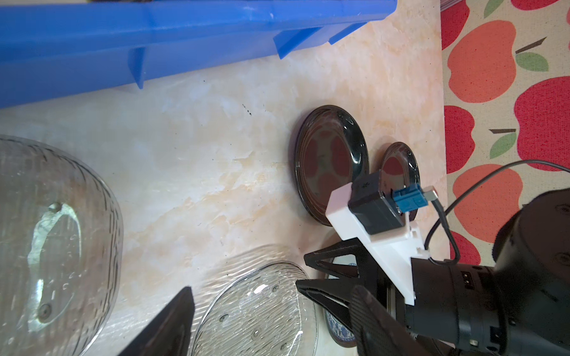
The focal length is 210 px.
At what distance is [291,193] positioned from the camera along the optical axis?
0.860 ft

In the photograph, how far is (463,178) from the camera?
61.3cm

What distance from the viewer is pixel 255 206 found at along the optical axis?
231mm

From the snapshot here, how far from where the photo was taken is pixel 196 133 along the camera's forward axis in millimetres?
194

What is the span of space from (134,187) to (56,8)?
0.119 meters

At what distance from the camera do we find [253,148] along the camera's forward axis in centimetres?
23.0

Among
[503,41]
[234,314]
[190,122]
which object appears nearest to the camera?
[190,122]

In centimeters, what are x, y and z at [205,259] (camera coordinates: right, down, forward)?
(-7.6, 7.2, 19.8)

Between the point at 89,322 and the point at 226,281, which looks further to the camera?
the point at 226,281

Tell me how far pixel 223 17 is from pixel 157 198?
13.8 centimetres

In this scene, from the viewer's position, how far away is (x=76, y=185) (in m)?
0.142

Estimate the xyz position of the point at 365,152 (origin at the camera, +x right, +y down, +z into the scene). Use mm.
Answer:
(121, -36, 327)

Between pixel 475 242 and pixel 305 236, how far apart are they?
589mm

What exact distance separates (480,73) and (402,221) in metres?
0.676

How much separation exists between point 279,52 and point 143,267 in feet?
0.775

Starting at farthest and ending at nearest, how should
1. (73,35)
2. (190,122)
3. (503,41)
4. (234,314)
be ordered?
(503,41) → (234,314) → (190,122) → (73,35)

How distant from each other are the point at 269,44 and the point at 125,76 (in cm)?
12.5

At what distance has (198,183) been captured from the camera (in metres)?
0.194

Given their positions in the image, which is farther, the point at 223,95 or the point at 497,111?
the point at 497,111

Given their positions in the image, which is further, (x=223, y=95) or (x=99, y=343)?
(x=223, y=95)

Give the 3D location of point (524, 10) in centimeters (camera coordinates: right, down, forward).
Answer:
(55.4, -36.4, 51.8)

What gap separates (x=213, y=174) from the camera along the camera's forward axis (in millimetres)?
203

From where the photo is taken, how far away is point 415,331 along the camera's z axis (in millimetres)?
175
